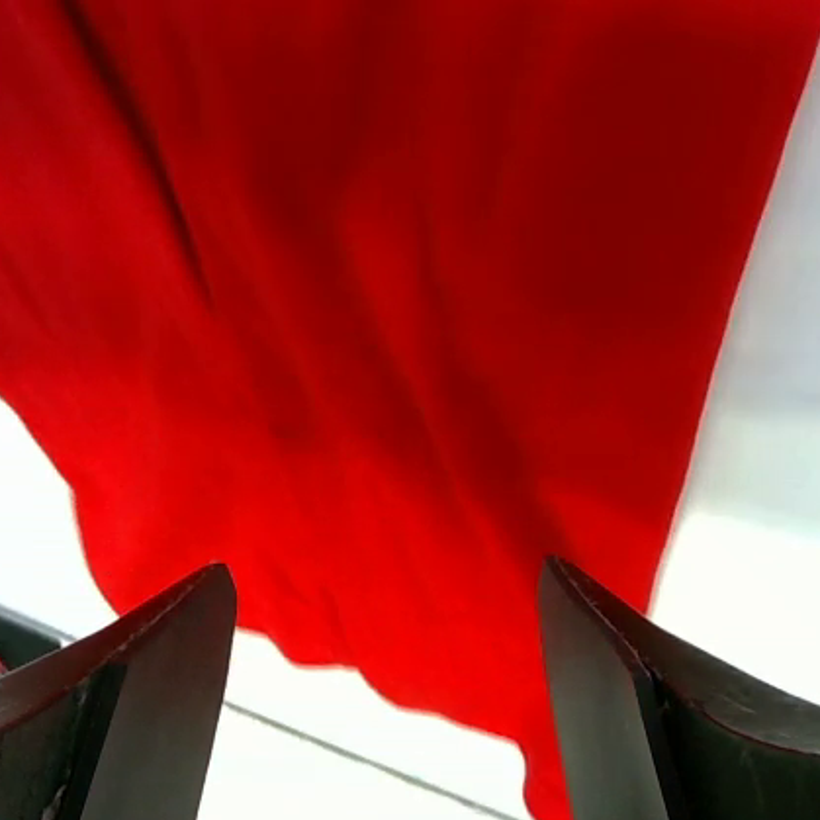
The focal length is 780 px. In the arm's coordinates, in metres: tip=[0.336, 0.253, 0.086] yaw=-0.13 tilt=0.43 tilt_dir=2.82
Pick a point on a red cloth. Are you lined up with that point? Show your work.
Red cloth: at (345, 292)
Spot straight below the gripper: (484, 406)
Error right in the image ≈ -0.033 m
Error up in the image ≈ 0.024 m
Image right, in the arm's axes = (cos(yaw), sin(yaw)) = (cos(-0.13), sin(-0.13)) = (0.992, -0.130)
Image up, in the arm's axes = (-sin(yaw), cos(yaw)) = (0.130, 0.992)
Move = error right × image right + error up × image up = -0.033 × (0.992, -0.130) + 0.024 × (0.130, 0.992) = (-0.030, 0.028) m
Target = tip + move = (0.336, 0.253) + (-0.030, 0.028) = (0.306, 0.281) m
Length of the move = √((-0.030)² + 0.028²) = 0.041 m
Lined up (within 0.02 m)? 0.041 ≥ 0.02, so no
